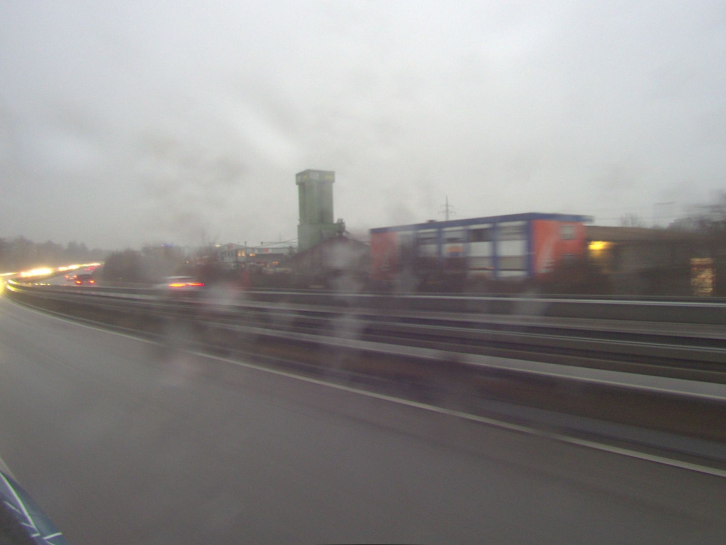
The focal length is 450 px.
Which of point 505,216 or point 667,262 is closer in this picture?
point 667,262

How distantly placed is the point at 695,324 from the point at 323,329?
551cm

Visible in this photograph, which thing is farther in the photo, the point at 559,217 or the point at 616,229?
the point at 559,217

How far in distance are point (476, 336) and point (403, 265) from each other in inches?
726

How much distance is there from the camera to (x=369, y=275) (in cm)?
2677

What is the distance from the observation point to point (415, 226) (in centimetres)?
5630

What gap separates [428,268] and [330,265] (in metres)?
7.73

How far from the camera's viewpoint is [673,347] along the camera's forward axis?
462 cm

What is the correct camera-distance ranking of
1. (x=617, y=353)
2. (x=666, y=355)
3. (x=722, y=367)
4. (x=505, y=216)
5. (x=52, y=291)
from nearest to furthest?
1. (x=722, y=367)
2. (x=666, y=355)
3. (x=617, y=353)
4. (x=52, y=291)
5. (x=505, y=216)

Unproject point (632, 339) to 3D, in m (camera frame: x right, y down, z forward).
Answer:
(3.18, 0.77, 5.26)

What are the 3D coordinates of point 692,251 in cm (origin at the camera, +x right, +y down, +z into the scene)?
(1267, -77, 1708)

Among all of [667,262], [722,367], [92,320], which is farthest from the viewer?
[667,262]

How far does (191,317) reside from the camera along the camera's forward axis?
11.7 meters

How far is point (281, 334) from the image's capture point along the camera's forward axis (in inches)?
412

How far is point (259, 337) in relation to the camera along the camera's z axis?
10.9 m

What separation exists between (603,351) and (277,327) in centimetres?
601

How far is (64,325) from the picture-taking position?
50.8 ft

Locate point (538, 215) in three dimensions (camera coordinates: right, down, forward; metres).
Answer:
(17.13, -5.44, 43.66)

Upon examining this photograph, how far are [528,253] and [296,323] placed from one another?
128 feet

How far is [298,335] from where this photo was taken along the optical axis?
10289 millimetres

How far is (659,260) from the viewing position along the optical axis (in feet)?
57.8

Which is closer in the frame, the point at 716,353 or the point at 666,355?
the point at 716,353

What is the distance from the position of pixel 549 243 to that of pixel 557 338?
139ft
